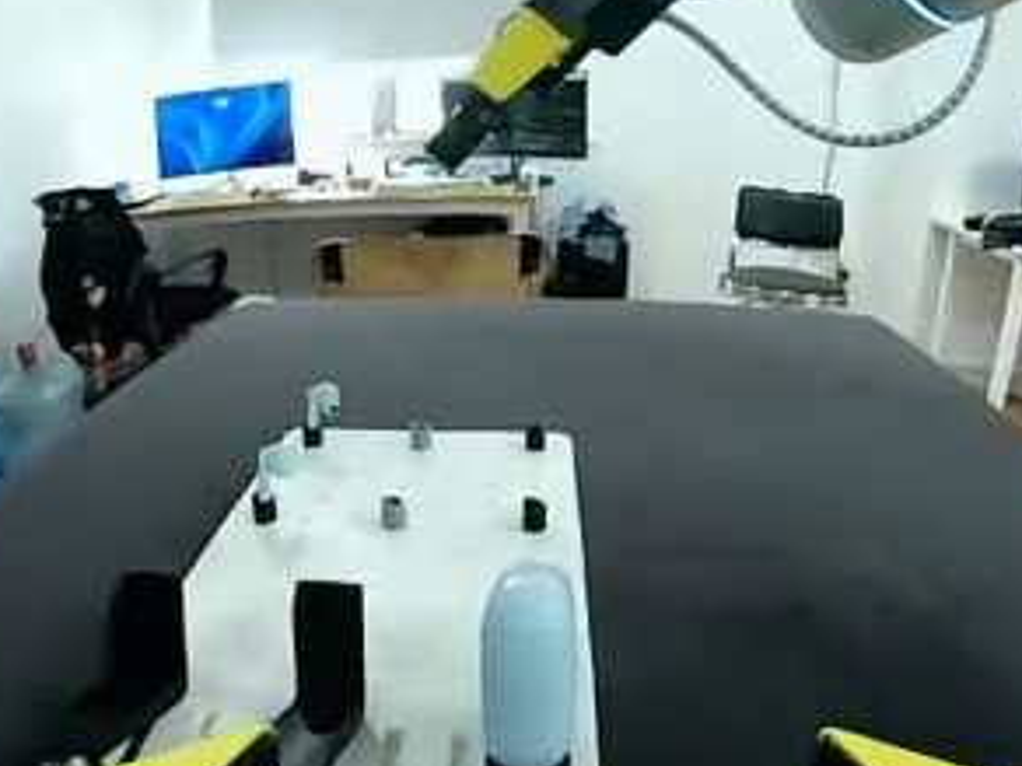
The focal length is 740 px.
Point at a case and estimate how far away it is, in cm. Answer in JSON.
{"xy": [530, 666], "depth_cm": 16.5}
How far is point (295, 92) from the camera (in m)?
2.576
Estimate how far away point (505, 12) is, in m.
2.440
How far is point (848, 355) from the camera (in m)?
0.594
